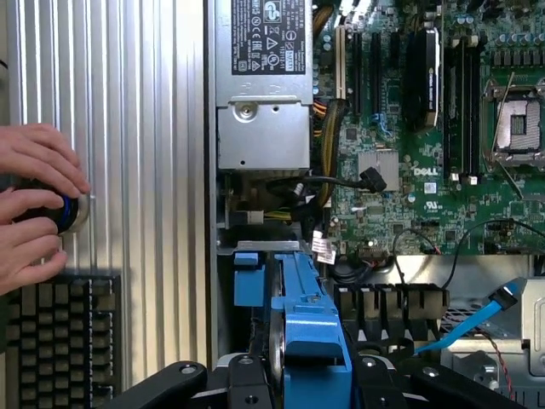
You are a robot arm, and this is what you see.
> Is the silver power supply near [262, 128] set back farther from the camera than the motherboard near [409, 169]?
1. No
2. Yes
1.
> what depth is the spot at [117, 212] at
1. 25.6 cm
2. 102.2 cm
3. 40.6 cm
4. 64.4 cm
3.
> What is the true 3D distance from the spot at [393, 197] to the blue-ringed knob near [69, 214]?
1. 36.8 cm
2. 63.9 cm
1.
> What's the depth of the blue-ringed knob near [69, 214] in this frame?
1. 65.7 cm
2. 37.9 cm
2.
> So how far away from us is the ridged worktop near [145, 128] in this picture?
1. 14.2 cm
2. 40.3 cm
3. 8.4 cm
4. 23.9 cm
2.
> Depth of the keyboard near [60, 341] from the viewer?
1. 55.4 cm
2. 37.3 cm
2.
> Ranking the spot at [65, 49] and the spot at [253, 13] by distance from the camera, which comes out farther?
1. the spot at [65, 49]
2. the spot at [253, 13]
1.
